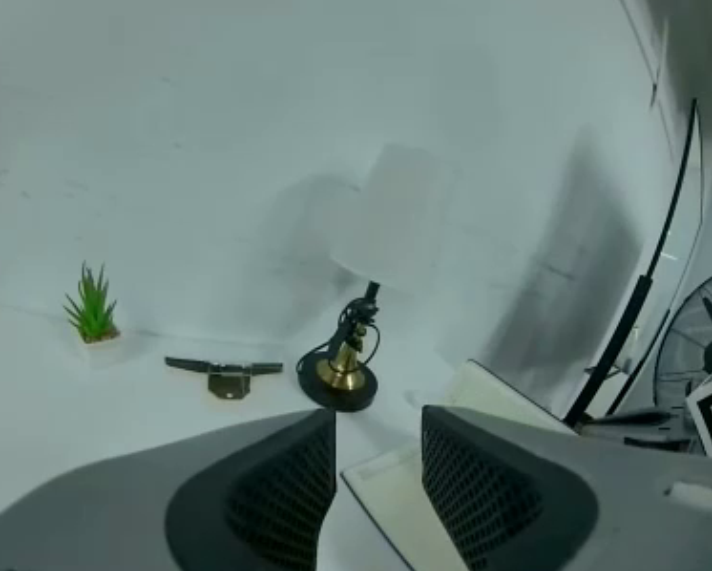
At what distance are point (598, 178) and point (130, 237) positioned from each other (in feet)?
4.242

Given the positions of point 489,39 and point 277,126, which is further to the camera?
point 489,39

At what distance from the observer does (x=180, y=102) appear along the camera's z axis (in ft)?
1.024

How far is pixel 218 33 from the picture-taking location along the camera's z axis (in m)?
0.288

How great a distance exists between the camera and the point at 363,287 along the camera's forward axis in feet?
1.809

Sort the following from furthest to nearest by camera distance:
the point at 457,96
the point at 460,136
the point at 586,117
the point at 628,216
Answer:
1. the point at 628,216
2. the point at 586,117
3. the point at 460,136
4. the point at 457,96

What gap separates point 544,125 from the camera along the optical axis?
0.577m

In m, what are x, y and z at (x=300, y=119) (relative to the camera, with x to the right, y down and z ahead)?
(-0.086, -0.243, 0.383)

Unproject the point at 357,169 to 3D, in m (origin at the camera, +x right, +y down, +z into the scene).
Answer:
(0.001, -0.191, 0.450)

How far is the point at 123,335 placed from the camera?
389mm

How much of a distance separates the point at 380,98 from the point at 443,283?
411 mm

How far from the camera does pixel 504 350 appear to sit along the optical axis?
891 mm

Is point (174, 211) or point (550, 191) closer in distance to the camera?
point (174, 211)

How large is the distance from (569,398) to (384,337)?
1.767m

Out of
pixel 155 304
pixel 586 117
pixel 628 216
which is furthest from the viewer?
pixel 628 216

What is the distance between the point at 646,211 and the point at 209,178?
2.034 m

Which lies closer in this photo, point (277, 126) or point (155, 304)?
point (277, 126)

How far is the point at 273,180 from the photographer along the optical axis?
40.7 cm

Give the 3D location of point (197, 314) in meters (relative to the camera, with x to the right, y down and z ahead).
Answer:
(-0.255, 0.049, 0.442)

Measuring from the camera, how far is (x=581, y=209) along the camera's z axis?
2.589 ft

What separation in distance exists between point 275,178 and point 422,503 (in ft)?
1.571

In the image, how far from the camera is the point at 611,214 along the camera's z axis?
92.3 cm

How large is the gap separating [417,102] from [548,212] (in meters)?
0.545
